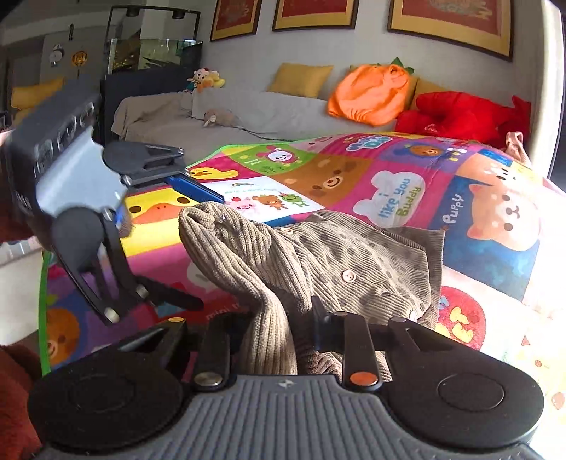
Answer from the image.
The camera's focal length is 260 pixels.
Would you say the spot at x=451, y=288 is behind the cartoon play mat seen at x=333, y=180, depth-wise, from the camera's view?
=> No
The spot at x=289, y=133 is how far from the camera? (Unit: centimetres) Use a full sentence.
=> The distance from the camera to the spot at x=289, y=133 is 141.8 cm.
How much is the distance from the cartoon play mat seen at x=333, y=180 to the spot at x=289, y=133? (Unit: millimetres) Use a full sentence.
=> The actual distance between the cartoon play mat seen at x=333, y=180 and the spot at x=289, y=133 is close to 923 mm.
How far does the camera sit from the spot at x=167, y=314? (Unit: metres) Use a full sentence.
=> The range from the camera to the spot at x=167, y=314 is 0.245 m.
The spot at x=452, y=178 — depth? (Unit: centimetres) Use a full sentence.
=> From where the picture was taken, the spot at x=452, y=178 is about 43.2 cm away.
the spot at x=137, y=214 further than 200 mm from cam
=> Yes
